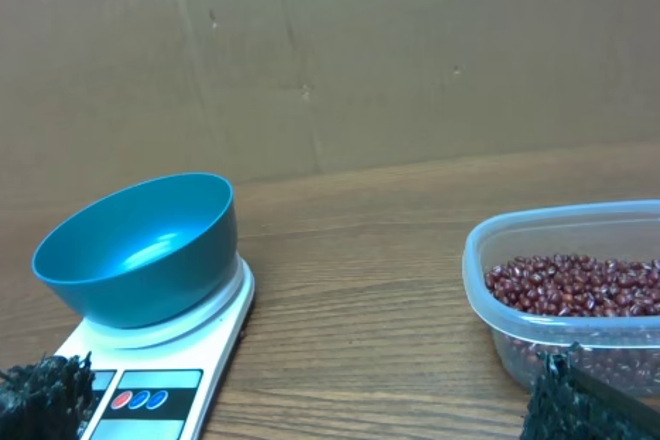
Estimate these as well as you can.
The white kitchen scale near (158,364) is the target; the vertical direction the blue bowl near (146,285) needs to travel in the image is down.
To come in line with the gripper, the blue bowl near (146,285) has to travel across the image to the right.
Horizontal side of the white kitchen scale near (158,364) where the fingertips appear: right
